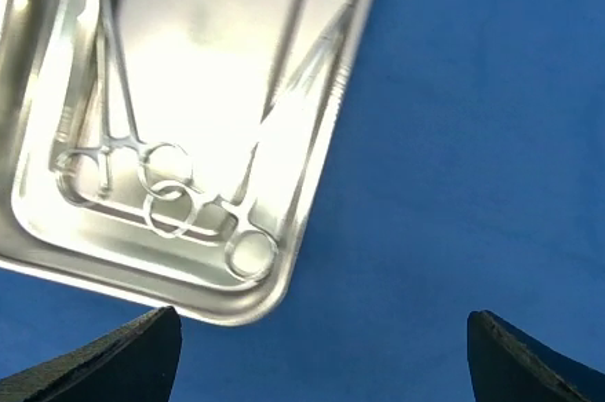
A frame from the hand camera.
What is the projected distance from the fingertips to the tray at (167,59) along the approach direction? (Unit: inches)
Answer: 7.1
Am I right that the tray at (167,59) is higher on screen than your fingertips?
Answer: Yes
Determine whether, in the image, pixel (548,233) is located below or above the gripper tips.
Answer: Above
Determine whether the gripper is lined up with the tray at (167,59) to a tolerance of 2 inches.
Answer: No
